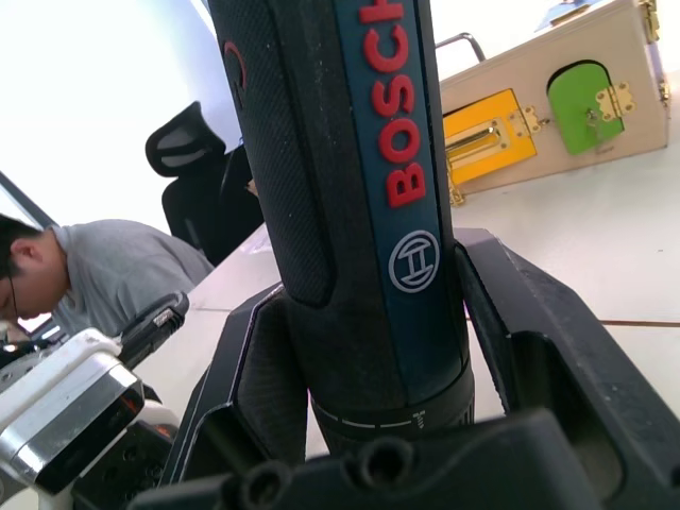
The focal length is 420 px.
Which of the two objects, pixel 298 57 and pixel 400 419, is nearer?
pixel 298 57

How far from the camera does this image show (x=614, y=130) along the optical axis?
13.12 inches

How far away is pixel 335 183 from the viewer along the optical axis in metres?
0.062

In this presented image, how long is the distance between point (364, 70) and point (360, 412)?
0.060 m

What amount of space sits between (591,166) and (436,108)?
1.215 feet

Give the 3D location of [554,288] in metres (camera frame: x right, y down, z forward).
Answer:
(0.033, 0.006, 0.065)

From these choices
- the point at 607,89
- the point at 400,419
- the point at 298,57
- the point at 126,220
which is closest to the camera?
the point at 298,57

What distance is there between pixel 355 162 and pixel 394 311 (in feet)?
0.084

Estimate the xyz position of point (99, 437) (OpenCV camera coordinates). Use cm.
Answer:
(-7.6, 5.9, 13.0)

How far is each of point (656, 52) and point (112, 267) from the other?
0.967m

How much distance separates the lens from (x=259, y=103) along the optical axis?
0.202 ft

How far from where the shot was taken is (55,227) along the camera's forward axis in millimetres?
940

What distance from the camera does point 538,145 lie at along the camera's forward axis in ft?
1.228

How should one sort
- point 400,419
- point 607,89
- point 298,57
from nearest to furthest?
point 298,57, point 400,419, point 607,89

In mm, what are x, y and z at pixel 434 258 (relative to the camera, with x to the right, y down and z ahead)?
(16, 2, 72)

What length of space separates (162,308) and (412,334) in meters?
0.162

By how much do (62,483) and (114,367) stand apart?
1.50 inches

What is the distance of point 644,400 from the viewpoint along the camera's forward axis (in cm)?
5.1

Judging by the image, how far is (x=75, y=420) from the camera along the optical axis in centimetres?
12.3

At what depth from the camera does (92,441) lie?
5.05 inches

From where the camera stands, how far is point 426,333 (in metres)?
0.074

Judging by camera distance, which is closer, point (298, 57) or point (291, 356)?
point (298, 57)

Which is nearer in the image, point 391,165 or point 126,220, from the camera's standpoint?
point 391,165
